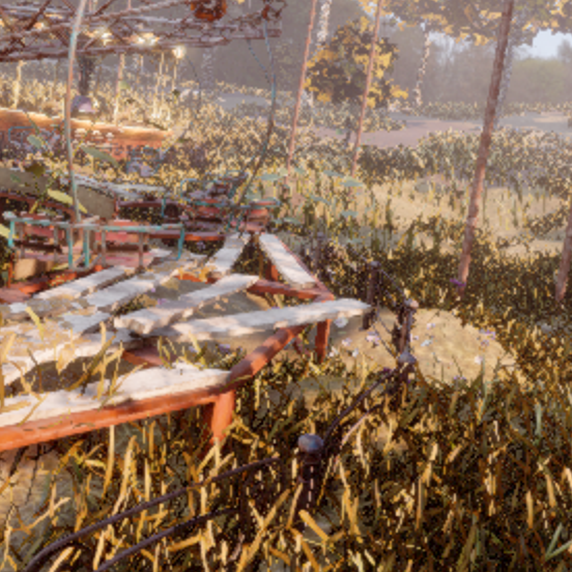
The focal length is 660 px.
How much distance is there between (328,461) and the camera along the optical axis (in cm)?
475

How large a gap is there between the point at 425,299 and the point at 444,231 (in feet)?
27.9

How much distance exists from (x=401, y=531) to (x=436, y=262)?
11.1m

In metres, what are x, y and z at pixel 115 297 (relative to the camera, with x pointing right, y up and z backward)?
(-1.59, -0.05, -6.53)

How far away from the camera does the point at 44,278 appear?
22.9 feet

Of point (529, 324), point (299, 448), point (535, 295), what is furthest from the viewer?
point (535, 295)

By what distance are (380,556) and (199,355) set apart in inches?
74.6

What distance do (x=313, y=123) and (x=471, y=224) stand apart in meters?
41.2

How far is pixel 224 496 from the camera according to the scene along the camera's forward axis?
441cm

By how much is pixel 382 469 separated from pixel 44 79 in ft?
229

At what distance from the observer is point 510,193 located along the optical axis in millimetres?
24772

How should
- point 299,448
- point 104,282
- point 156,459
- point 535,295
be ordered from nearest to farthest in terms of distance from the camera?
point 156,459 → point 299,448 → point 104,282 → point 535,295

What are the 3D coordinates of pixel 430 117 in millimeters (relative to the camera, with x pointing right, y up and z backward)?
(13768, 16152, -60301)

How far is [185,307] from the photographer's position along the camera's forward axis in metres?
5.99

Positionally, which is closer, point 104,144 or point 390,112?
point 104,144

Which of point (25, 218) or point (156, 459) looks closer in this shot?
point (156, 459)

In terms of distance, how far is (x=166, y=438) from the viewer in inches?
187

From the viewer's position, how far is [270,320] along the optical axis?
6550 millimetres

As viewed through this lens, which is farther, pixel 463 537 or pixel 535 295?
pixel 535 295

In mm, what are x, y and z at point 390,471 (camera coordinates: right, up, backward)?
(761, -1252, -4992)

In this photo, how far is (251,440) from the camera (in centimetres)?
510

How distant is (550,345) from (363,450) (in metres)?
6.10

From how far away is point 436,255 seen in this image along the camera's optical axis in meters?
15.7
